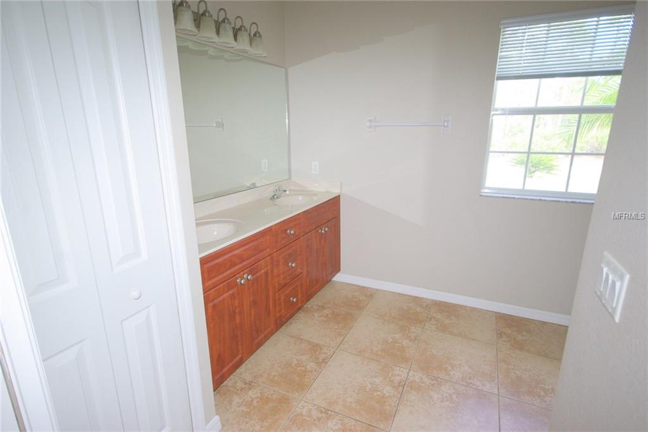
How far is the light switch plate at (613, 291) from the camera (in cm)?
78.5
